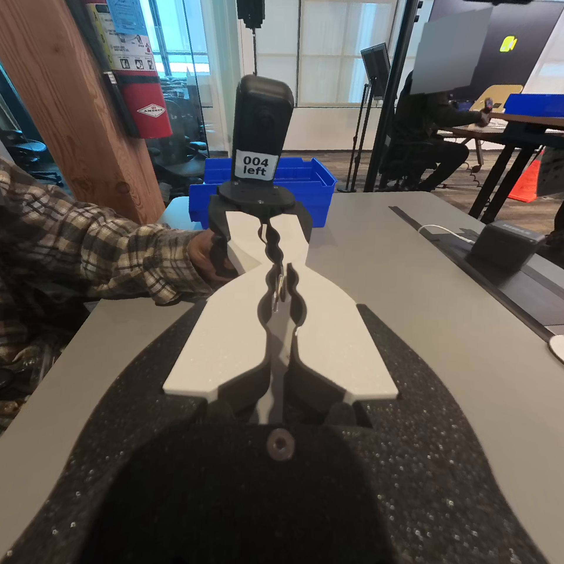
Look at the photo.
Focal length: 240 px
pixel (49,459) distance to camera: 19.5cm
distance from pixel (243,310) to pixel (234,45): 488.8cm
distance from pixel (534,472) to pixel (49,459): 39.6cm
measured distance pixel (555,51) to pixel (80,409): 730.7cm
